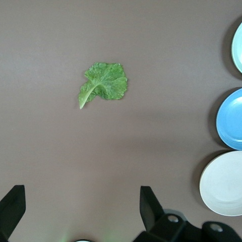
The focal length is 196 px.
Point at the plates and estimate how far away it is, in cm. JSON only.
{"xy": [238, 120], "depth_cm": 59.5}
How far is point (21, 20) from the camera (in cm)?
56.9
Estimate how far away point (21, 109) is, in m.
0.62
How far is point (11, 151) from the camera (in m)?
0.64
